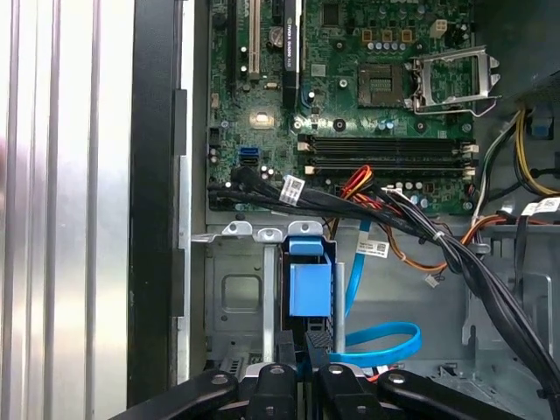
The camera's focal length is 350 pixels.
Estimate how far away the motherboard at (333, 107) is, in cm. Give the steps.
Real size ≈ 22.5 cm
Opposite edges: (208, 107), (459, 107)
Size in pixels = 459 - 208 = 251 px
Depth = focal length · real size / size in pixels = 350 · 22.5 / 251 = 31.4 cm
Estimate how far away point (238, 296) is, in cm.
32.5
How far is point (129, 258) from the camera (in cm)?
15.7
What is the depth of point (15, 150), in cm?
33.3
